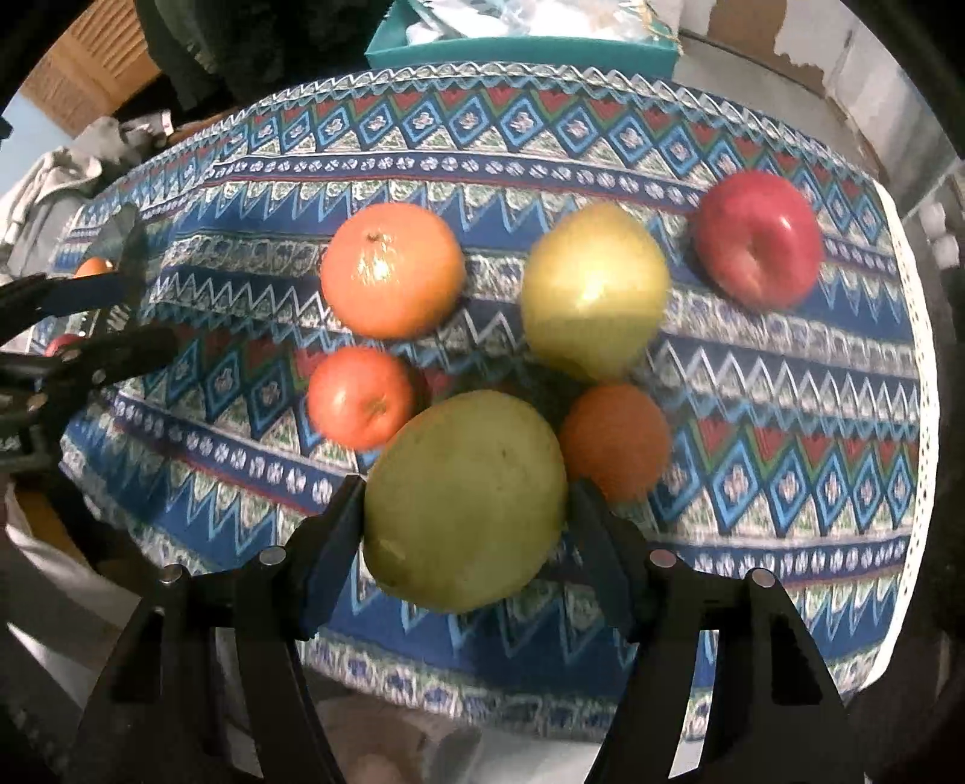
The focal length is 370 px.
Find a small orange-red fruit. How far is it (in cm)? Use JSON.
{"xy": [362, 395], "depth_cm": 14.1}
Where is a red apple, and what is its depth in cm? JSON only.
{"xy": [757, 239], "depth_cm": 11.9}
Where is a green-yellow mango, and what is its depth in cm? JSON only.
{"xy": [465, 501], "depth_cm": 9.3}
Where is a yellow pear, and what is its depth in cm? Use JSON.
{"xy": [594, 290], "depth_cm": 12.5}
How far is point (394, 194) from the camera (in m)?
0.209
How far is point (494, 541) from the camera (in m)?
0.093
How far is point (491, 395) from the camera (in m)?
0.118
